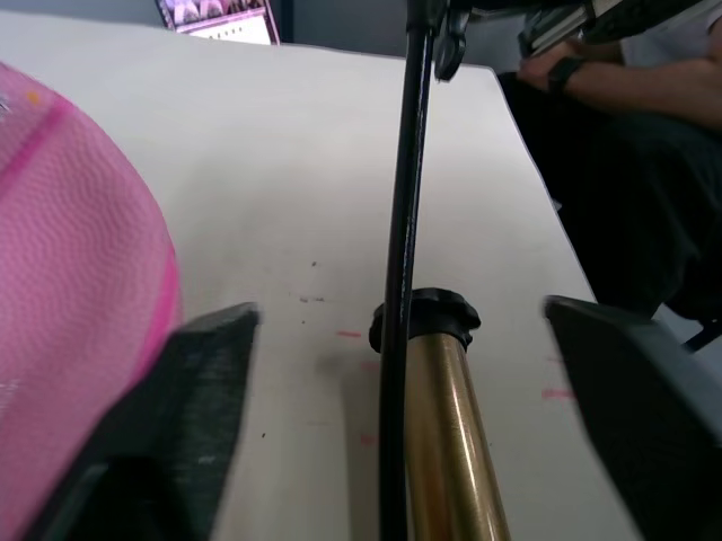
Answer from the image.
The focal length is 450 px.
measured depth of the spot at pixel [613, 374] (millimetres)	77
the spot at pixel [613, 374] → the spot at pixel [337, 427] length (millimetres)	113
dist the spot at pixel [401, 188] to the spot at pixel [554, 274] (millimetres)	171
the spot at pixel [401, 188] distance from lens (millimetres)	107
